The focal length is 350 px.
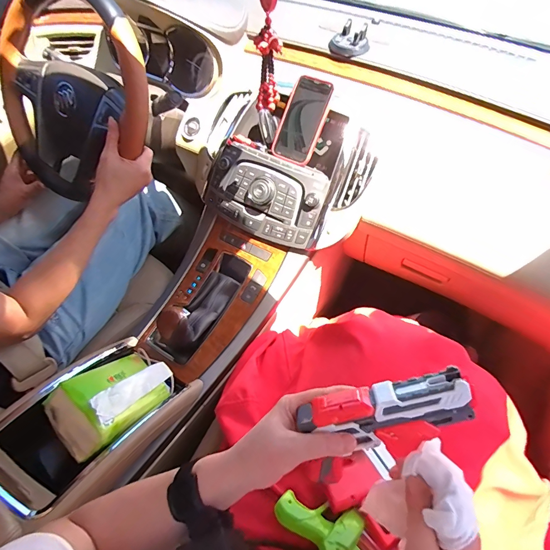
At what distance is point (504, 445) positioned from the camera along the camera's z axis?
45.8 cm

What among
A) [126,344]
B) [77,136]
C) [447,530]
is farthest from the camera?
[77,136]

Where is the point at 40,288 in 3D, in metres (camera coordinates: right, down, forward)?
(-0.368, 0.021, 0.546)

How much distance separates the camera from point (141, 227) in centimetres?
81.5

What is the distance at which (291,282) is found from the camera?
0.70 metres

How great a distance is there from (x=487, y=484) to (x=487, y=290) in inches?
13.41

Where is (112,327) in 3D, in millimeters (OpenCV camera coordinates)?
(-344, 112, 737)

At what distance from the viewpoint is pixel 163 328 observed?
0.56 m

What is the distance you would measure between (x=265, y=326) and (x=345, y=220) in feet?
0.85

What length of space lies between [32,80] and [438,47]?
0.85 meters

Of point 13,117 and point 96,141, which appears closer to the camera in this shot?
point 96,141

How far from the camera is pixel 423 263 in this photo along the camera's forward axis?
0.70 meters

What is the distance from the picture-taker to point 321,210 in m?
0.66

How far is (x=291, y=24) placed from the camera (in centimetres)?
89.0

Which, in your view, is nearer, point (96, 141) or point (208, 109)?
point (96, 141)

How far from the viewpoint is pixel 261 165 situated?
0.68 m

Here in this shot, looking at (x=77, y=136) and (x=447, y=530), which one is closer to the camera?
(x=447, y=530)

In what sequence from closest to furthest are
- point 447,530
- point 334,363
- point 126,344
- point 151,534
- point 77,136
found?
1. point 447,530
2. point 151,534
3. point 334,363
4. point 126,344
5. point 77,136

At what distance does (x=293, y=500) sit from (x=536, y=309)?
50.5 cm

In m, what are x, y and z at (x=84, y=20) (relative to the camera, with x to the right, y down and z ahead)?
(-0.461, -0.615, 0.841)

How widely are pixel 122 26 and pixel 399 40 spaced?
1.896ft

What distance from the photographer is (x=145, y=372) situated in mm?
529

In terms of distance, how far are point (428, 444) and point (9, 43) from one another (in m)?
0.94
